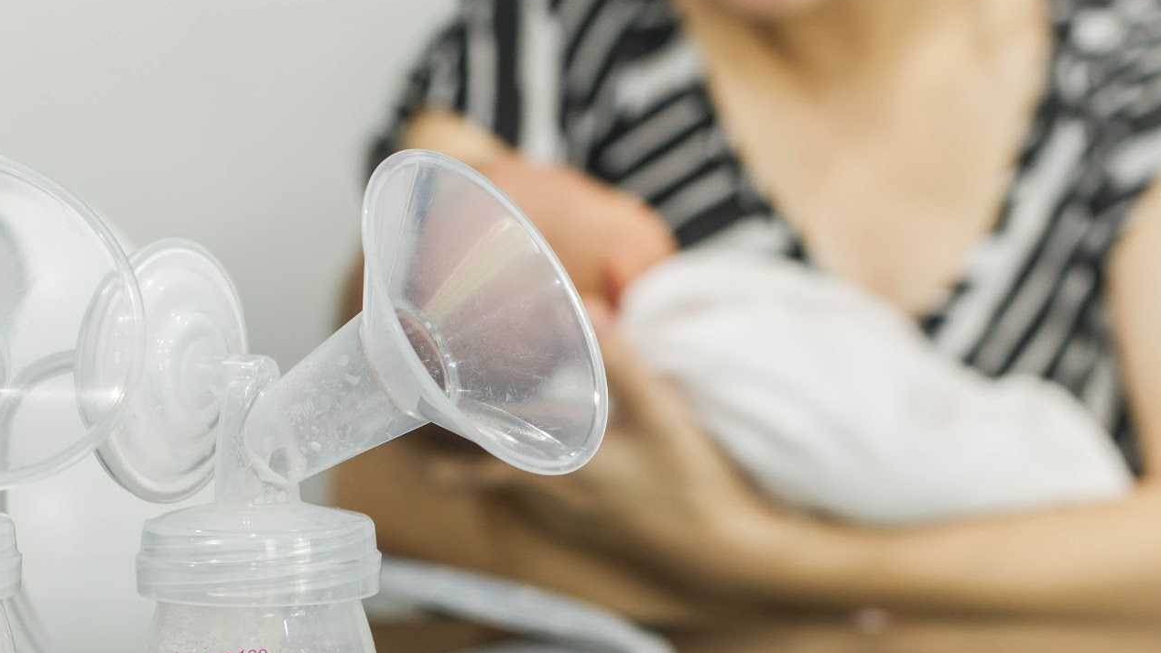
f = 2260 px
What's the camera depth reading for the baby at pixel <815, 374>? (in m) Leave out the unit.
1.090
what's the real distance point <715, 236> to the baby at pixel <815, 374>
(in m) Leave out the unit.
0.088
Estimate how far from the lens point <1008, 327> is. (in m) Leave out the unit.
1.123
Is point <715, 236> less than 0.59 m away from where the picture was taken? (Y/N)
N.
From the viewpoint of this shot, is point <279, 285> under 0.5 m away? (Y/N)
N.
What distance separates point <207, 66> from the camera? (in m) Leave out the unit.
1.084
